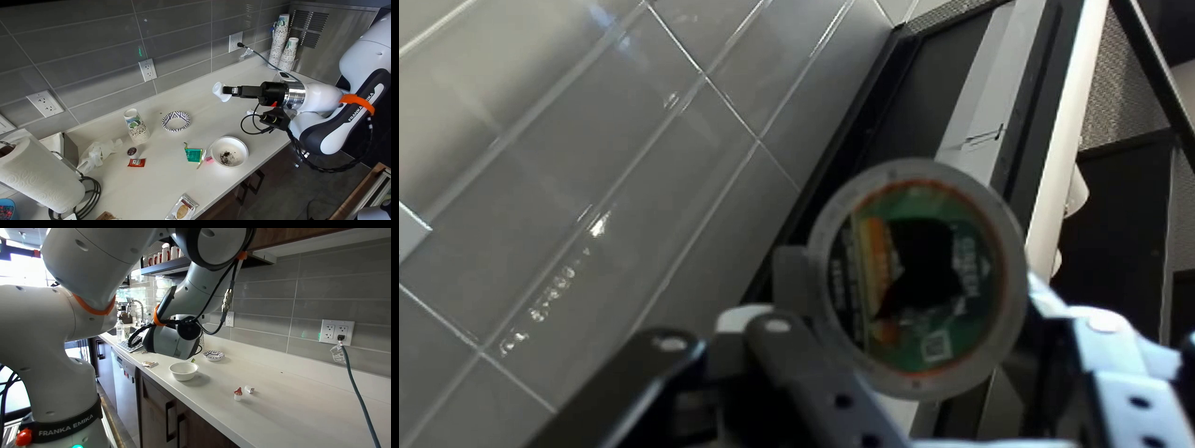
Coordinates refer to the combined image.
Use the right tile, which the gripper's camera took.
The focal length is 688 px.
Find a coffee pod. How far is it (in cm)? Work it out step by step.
Pixel: (924, 358)
Opposite edges: (829, 200), (1007, 352)
Span in the image = √((1007 - 829)² + (352 - 200)²) = 234 px
Real span ≈ 4.8 cm
Depth = focal length · real span / span in the image = 688 · 4.8 / 234 = 14.1 cm
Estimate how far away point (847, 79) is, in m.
0.91
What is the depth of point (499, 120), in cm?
56.3
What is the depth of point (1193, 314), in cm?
92.4
